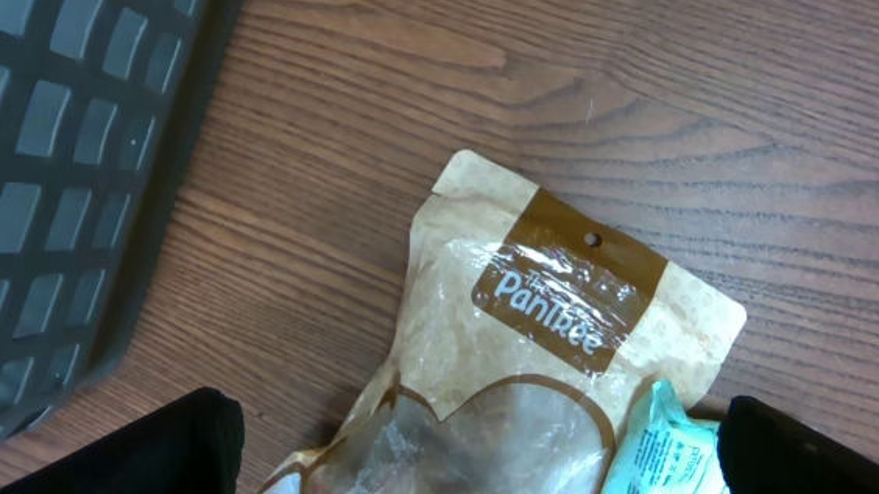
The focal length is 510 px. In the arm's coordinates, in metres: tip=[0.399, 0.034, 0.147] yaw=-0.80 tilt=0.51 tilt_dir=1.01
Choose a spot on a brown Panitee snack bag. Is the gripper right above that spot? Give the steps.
Brown Panitee snack bag: at (555, 317)
Going straight down, the gripper lands at: (511, 328)
Offset right in the image ~ 0.019 m
Offset up in the image ~ 0.005 m
Image right, in the arm's axes = (cos(yaw), sin(yaw)) = (cos(-0.80), sin(-0.80)) = (0.697, -0.717)
Image up, in the arm's axes = (-sin(yaw), cos(yaw)) = (0.717, 0.697)
Move = offset right * image right + offset up * image up = 0.019 * (0.697, -0.717) + 0.005 * (0.717, 0.697) = (0.017, -0.010) m
Target = tip + move = (0.399, 0.034) + (0.017, -0.010) = (0.416, 0.024) m
Length of the move = sqrt(0.017**2 + (-0.010)**2) = 0.01972 m
Lined up (within 0.02 m)? 0.01972 < 0.02, so yes
